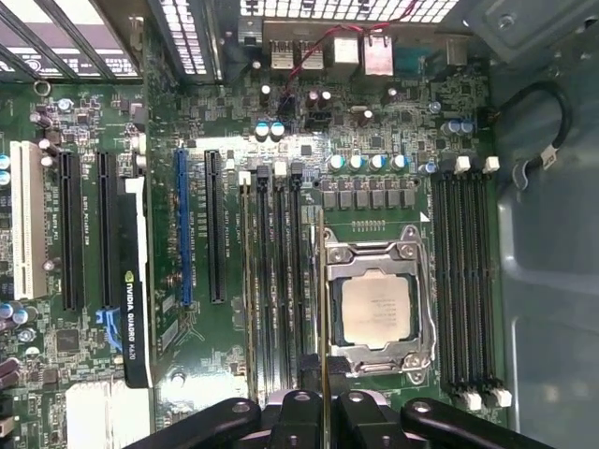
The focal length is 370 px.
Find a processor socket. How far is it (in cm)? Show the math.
Position in the image: (376, 308)
Edge pixels: (378, 241), (384, 374)
Size in pixels = √((384 − 378)² + (374 − 241)²) = 133 px
Actual size ≈ 8.3 cm
Depth = focal length × actual size ÷ size in pixels = 370 × 8.3 ÷ 133 = 23.1 cm
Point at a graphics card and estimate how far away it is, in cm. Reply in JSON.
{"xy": [131, 308], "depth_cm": 15.2}
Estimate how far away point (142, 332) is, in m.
0.152
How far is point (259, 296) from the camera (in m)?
0.225
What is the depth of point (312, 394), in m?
0.119
